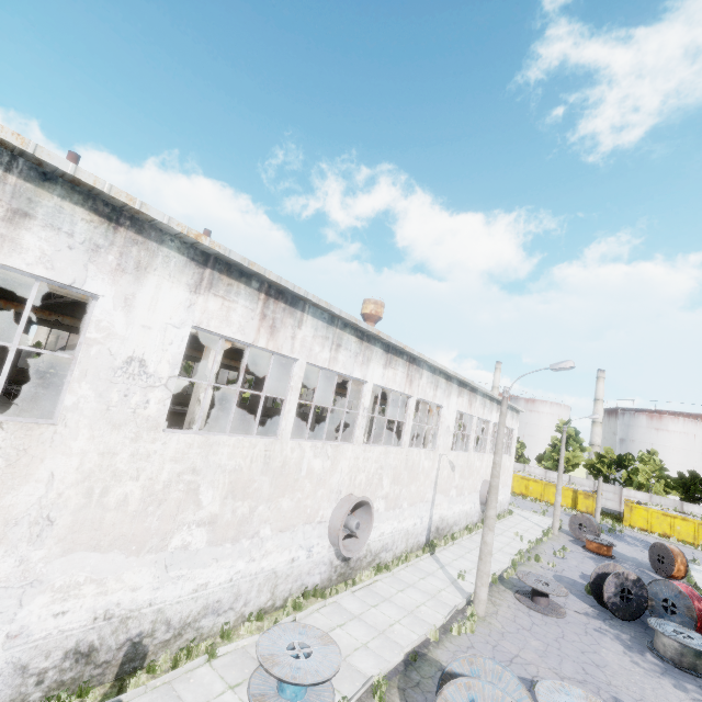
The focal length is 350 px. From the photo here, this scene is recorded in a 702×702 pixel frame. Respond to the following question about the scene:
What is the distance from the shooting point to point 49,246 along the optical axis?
6484 millimetres

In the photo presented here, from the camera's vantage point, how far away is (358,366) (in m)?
14.0

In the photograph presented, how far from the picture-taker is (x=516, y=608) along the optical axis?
48.5ft

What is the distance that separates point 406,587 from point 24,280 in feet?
54.5

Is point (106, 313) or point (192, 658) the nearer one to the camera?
point (106, 313)

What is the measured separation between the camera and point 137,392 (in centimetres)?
778

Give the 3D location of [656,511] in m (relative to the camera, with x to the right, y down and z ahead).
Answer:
(33.04, 17.38, 37.97)

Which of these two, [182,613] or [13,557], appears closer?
[13,557]

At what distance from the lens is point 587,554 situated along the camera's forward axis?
25.0m

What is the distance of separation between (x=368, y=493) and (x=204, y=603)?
740 centimetres

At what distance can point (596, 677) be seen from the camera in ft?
36.8

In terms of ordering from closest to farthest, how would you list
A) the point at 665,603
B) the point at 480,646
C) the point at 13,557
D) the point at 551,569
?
1. the point at 13,557
2. the point at 480,646
3. the point at 665,603
4. the point at 551,569

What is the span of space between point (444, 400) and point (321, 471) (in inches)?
418

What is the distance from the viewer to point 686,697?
11.1 meters

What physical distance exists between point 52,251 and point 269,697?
10.5 metres

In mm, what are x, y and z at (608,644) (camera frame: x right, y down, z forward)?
(9790, 11168, 13359)

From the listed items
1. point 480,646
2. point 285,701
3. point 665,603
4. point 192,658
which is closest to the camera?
point 285,701

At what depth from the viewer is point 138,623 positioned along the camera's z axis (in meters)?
8.05

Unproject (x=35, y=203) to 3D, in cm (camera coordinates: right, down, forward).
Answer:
(-566, -265, 630)

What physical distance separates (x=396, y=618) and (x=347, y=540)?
3.09 m

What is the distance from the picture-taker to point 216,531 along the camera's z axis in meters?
9.49

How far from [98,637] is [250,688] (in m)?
3.57
